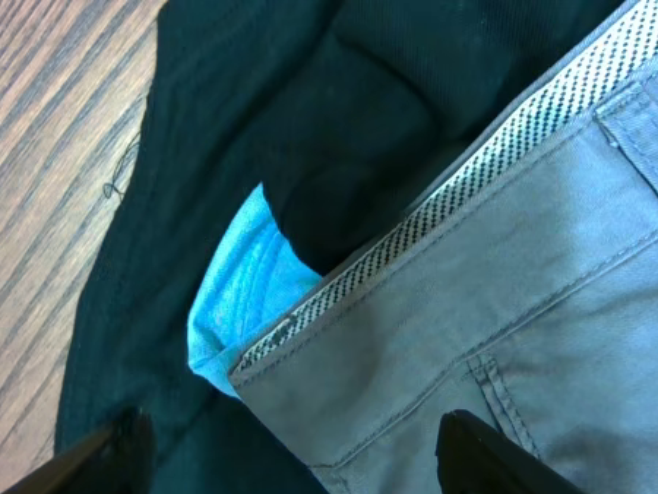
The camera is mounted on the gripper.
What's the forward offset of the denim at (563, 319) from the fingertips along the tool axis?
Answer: About 35 millimeters along the axis.
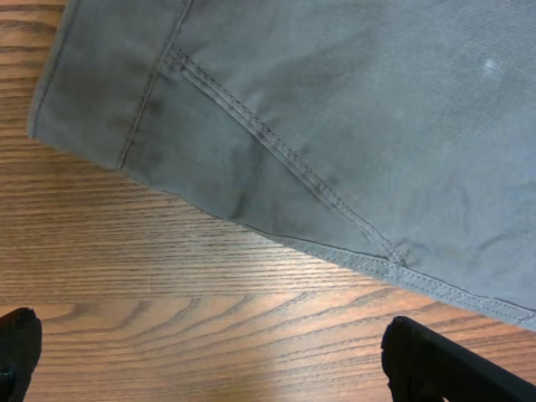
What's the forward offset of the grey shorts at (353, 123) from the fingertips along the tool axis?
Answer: About 91 millimeters along the axis.
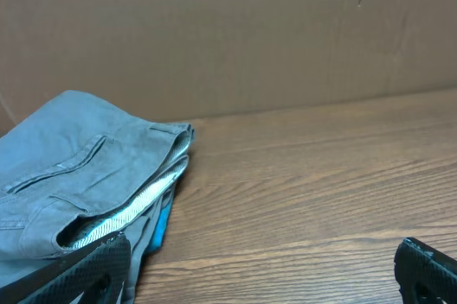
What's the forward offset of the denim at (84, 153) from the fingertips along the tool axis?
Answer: About 249 millimeters along the axis.
